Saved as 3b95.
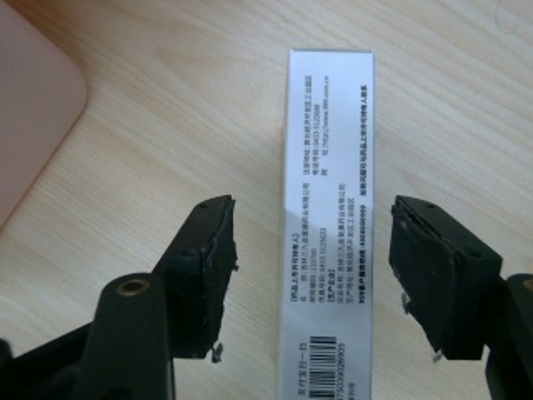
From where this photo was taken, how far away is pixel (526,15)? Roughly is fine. approximately 21 cm
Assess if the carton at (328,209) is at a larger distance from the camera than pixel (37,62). nope
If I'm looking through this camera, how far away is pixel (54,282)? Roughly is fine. approximately 21 cm
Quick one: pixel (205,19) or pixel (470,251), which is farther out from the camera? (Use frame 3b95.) pixel (205,19)
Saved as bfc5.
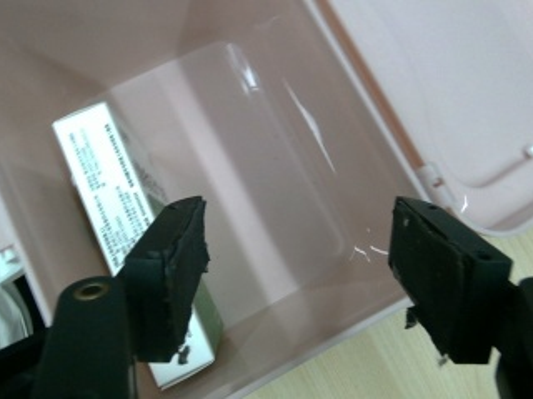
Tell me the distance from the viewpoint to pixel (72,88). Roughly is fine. approximately 25 cm
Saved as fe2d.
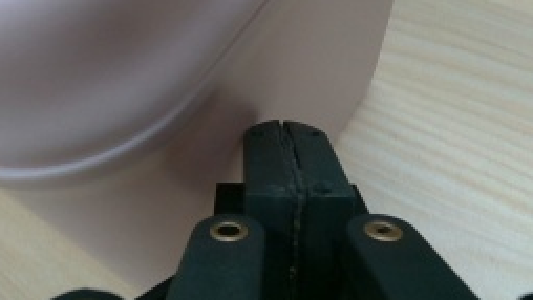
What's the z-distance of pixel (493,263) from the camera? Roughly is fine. approximately 18 cm
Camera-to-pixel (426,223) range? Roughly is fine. approximately 19 cm
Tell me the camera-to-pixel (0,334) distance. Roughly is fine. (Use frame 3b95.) approximately 21 cm
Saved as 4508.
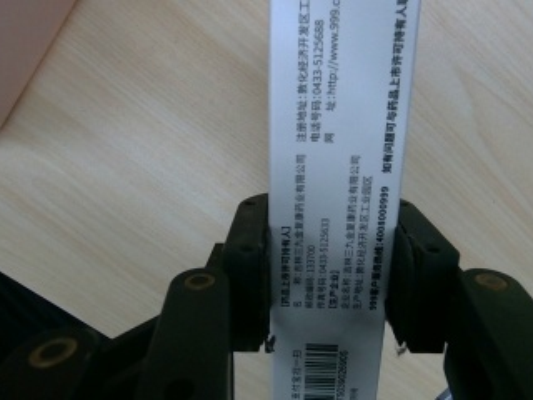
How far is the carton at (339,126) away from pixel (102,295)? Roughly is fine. approximately 21 cm
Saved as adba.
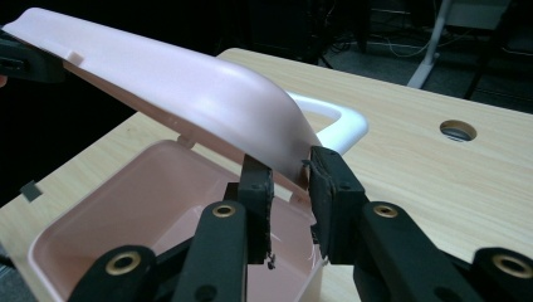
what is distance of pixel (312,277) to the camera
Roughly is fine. approximately 19 cm
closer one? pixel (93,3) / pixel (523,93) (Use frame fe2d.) pixel (93,3)
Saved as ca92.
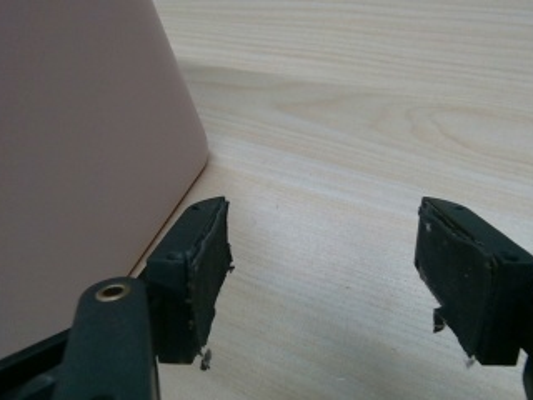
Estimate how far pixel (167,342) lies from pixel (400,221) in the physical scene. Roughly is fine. approximately 12 cm
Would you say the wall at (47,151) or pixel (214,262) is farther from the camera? the wall at (47,151)
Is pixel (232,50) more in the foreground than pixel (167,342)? nope
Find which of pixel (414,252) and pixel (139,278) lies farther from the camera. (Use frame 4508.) pixel (139,278)
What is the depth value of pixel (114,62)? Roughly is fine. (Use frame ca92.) approximately 13 cm
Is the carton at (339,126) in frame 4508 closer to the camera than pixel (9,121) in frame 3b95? yep
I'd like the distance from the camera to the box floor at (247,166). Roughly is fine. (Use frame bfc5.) approximately 28 cm
